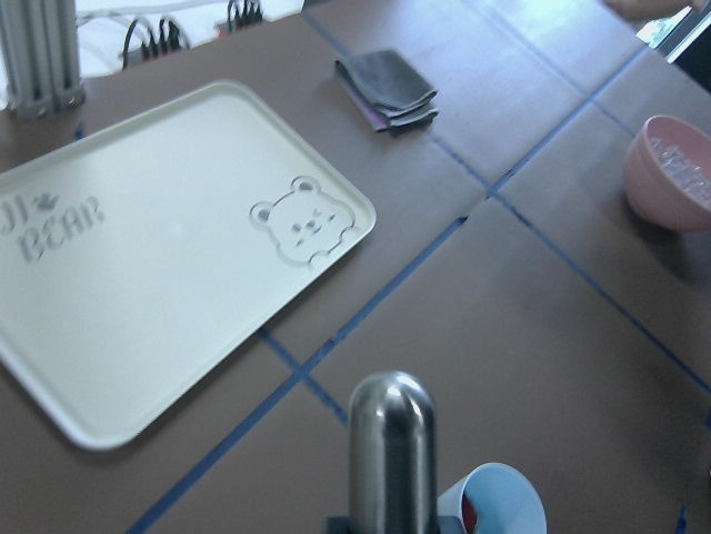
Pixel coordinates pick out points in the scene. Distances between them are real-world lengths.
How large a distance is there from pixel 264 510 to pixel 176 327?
0.556 feet

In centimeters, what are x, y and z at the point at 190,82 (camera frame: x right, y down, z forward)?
(-19.1, -21.6, 59.6)

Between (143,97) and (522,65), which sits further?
(522,65)

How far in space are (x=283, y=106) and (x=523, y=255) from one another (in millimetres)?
353

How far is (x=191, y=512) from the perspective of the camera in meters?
0.39

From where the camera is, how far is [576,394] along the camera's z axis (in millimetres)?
576

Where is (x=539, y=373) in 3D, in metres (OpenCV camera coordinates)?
(0.203, 0.114, 0.573)

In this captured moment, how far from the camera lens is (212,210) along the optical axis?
526mm

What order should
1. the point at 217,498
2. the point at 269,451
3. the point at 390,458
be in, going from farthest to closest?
the point at 269,451, the point at 217,498, the point at 390,458

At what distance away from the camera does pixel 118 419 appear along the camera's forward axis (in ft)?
1.31

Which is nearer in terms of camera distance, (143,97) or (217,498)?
(217,498)

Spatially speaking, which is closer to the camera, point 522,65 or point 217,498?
point 217,498

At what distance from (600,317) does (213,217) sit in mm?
482

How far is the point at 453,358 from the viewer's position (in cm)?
54.2

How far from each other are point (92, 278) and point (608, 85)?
36.48 inches

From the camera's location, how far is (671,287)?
730 millimetres

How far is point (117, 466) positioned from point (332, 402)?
181 millimetres

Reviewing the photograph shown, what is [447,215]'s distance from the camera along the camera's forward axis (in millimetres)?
643

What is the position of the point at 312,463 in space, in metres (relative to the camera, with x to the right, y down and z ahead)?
(-0.037, 0.164, 0.439)

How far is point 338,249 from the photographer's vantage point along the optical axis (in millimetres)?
554

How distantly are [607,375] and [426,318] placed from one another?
9.32 inches

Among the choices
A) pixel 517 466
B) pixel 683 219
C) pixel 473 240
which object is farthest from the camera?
pixel 683 219

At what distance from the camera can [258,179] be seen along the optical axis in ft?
1.85
